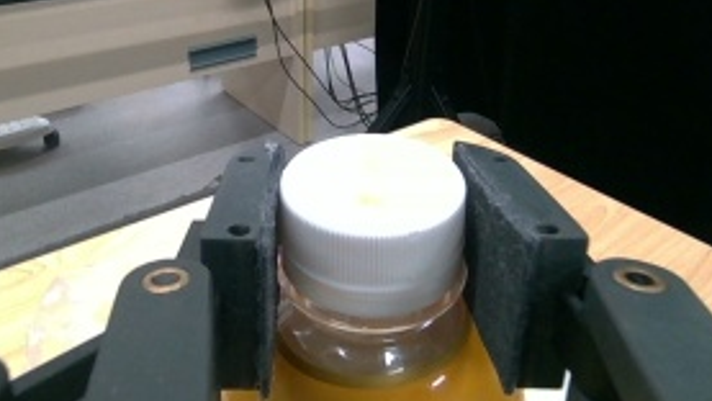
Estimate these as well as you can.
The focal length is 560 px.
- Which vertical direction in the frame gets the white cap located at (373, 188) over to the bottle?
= down
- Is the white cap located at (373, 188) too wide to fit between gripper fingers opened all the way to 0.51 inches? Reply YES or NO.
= YES.
